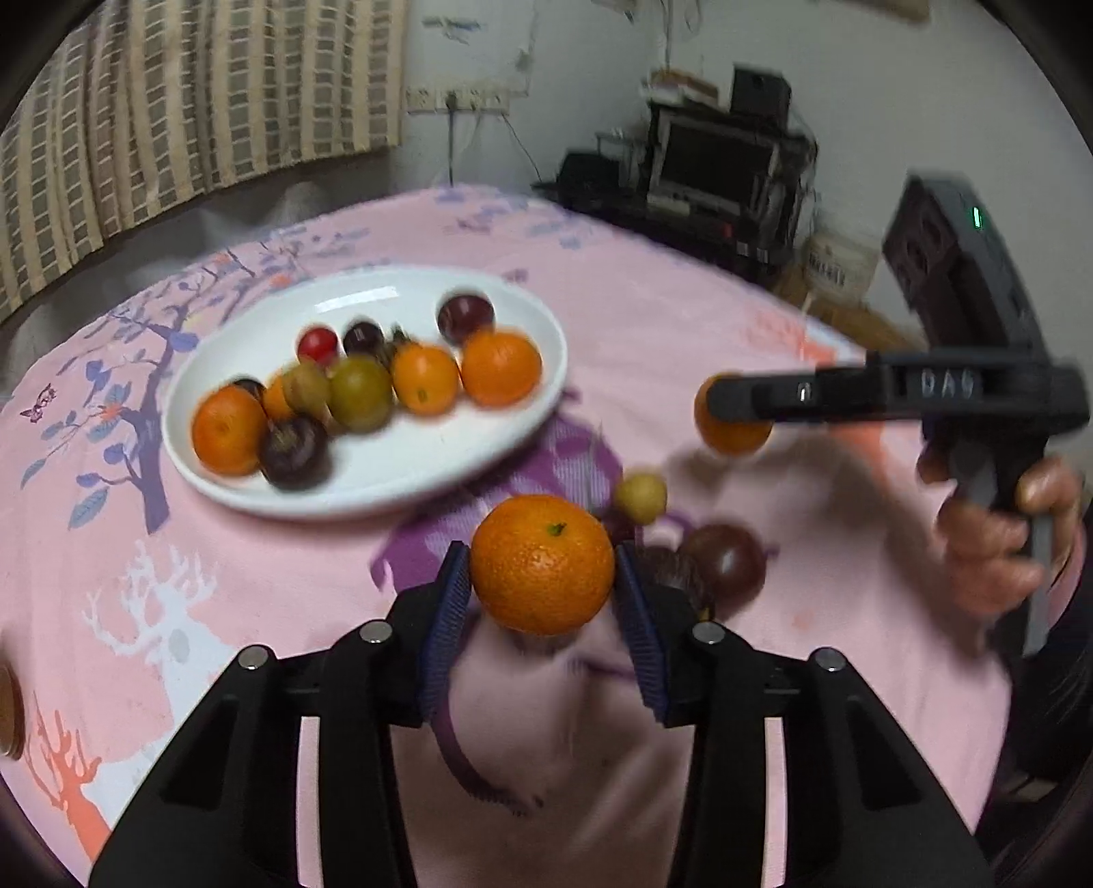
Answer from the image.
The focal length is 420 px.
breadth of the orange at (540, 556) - 4 centimeters
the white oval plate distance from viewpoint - 20 centimeters
